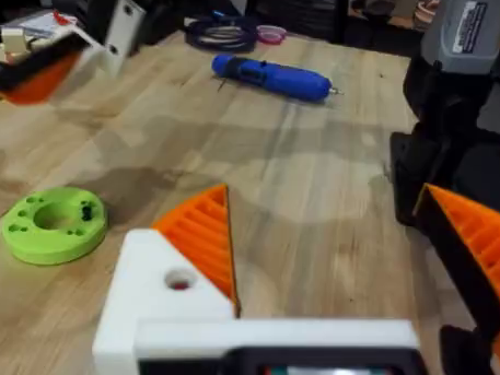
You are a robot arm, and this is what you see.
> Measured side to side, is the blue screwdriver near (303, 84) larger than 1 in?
yep
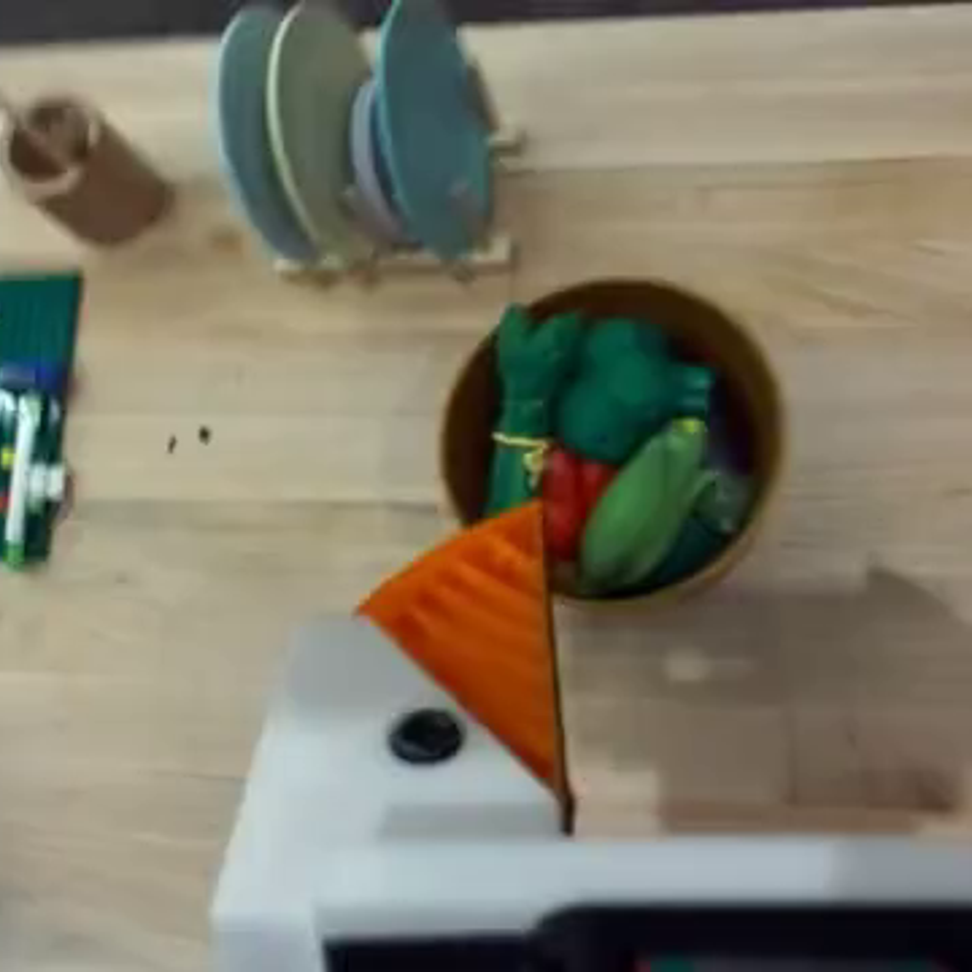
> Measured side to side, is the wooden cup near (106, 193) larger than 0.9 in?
yep
